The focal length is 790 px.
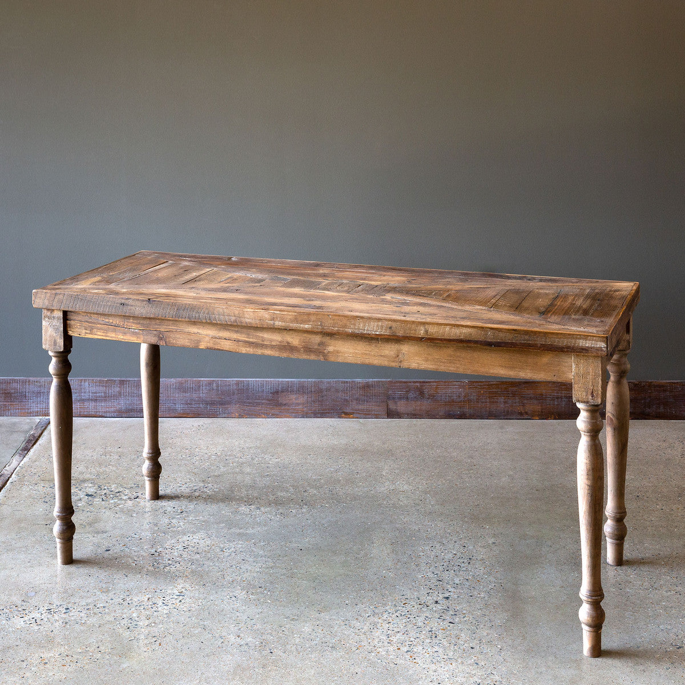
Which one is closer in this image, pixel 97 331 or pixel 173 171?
pixel 97 331

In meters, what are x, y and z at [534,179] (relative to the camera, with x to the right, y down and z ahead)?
(0.85, -0.72, 3.50)

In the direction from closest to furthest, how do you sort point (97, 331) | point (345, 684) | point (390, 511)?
point (345, 684), point (97, 331), point (390, 511)

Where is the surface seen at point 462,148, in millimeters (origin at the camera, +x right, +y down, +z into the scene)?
(530, -859, 3498)

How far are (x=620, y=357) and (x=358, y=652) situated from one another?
1.06 meters

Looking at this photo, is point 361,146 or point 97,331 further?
point 361,146

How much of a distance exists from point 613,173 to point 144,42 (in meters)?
2.14

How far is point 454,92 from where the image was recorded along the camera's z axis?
11.3 ft

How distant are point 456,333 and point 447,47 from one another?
2.01 m

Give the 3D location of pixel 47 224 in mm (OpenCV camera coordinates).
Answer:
(-1349, -542, 3609)

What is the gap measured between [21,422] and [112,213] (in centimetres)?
104

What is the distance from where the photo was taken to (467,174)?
3521mm

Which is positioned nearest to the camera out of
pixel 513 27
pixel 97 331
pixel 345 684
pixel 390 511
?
pixel 345 684

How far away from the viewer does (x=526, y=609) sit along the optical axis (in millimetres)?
2121

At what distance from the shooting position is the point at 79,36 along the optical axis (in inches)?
137

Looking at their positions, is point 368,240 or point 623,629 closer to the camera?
point 623,629

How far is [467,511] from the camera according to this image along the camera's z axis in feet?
8.80

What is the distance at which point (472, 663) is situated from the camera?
1901mm

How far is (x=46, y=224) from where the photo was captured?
3.61 metres

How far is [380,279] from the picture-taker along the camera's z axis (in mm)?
2396

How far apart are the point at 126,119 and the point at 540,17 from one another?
6.10 ft

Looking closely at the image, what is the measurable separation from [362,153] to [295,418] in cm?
125

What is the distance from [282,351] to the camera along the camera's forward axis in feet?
6.73
